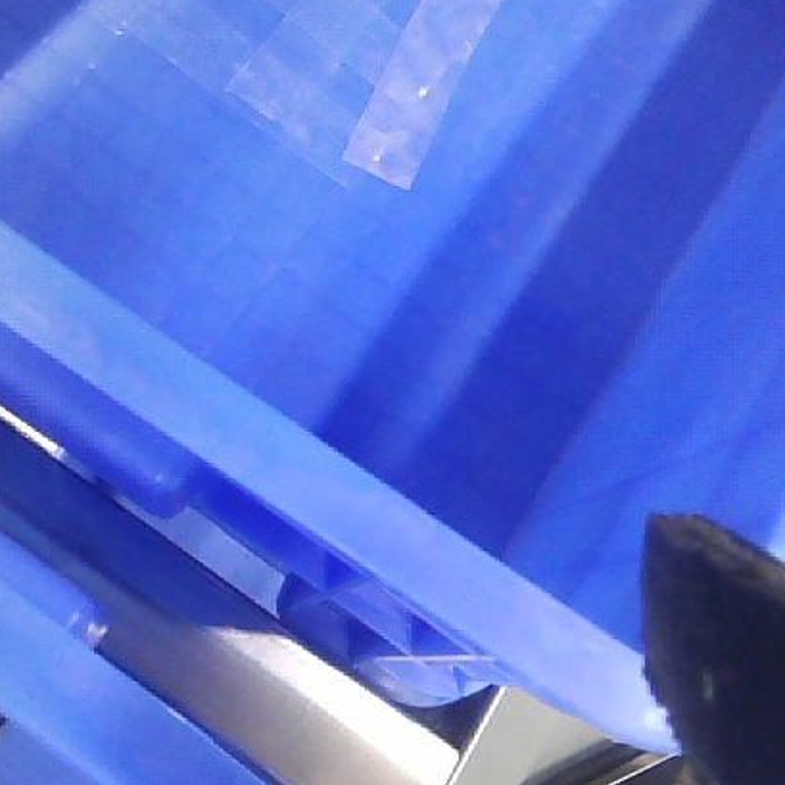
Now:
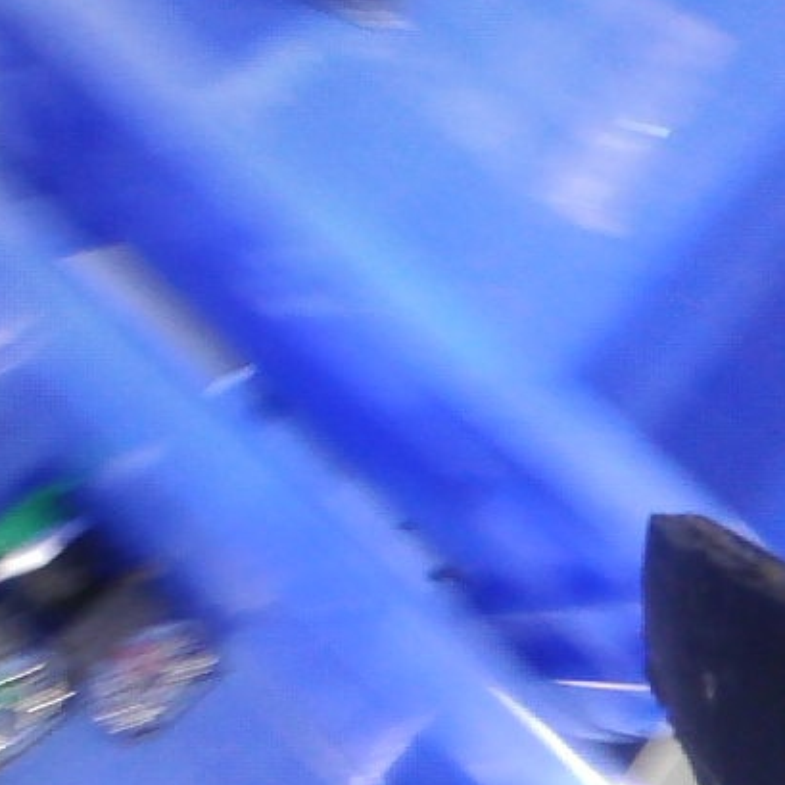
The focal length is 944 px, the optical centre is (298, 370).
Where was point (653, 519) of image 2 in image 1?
on the gripper
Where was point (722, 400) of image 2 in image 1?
[498, 331]
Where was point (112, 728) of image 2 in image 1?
out of view
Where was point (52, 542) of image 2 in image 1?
out of view
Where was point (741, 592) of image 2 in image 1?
on the gripper
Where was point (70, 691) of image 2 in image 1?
out of view
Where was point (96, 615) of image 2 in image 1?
out of view
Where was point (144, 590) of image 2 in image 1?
out of view
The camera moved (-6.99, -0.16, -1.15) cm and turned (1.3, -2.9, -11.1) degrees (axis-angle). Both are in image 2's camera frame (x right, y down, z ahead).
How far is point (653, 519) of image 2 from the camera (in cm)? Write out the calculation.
In image 1: it moves with the camera, so can't triangulate
Depth ≈ 11.3 cm
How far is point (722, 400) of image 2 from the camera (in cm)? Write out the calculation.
In image 1: (498, 331)
Lens distortion: small
Corrected for the turn = (498, 331) rotated by (-1.3, 2.9, 11.1) degrees = (550, 396)
Disparity in x = 550 - 722 = -172 px
Pixels from centre = 550 - 298 = 252 px
Depth = (focal length · move right - pixels from centre · move ahead) / disparity = (944 · (-6.99) - 252 · (-1.15)) / (-172) = (-6598.56 - (-289.8)) / (-172) = -6308.76 / (-172) = 36.7 cm
